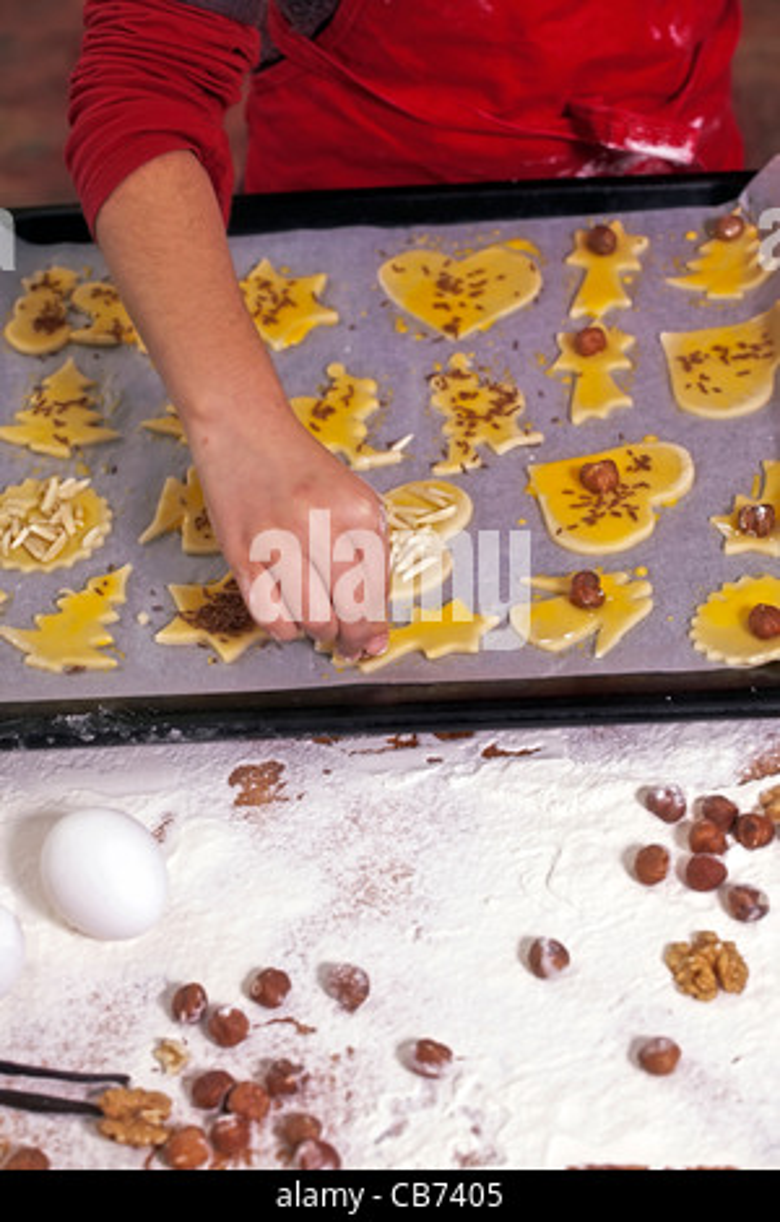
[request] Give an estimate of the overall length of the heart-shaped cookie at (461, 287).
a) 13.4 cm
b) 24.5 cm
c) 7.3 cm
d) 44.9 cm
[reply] c
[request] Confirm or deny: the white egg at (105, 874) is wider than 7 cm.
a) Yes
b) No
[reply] b
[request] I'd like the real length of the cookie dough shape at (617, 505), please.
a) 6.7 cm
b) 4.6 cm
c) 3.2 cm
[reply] a
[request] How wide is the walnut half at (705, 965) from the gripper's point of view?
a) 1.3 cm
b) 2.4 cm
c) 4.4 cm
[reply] b
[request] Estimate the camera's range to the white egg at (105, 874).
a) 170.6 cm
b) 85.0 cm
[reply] b
